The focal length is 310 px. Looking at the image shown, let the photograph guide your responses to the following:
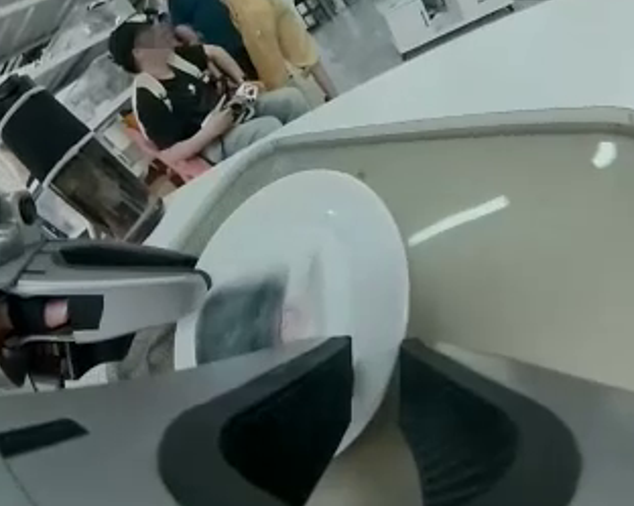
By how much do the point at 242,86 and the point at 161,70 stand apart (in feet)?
1.280

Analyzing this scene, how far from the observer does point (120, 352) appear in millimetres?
185

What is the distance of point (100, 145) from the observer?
0.338m

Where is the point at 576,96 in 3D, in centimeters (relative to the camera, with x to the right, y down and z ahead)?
(14.9, -8.5, 12.2)

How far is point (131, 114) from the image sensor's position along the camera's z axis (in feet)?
5.101

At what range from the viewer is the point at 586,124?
0.109 m

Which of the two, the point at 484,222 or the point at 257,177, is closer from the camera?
the point at 484,222

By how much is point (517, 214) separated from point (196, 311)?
172mm

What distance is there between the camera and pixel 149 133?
1.297 meters

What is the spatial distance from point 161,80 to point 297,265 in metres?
1.483

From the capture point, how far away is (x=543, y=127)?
125mm

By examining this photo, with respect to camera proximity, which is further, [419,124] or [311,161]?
[311,161]

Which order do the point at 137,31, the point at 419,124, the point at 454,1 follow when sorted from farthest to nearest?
the point at 454,1 → the point at 137,31 → the point at 419,124

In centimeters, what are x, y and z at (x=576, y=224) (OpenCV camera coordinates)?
(10.3, -0.7, 9.7)

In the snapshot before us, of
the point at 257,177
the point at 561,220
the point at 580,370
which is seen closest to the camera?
the point at 580,370

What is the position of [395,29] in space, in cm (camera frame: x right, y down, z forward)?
(52.4, -160.9, 179.2)

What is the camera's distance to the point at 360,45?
2.766m

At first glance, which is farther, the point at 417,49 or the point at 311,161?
the point at 417,49

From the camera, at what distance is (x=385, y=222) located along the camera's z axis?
0.118 m

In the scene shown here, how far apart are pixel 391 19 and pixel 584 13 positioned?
216.4cm

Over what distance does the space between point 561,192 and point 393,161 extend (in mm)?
104

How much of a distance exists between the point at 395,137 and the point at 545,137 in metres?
0.100

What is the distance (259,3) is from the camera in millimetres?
1213
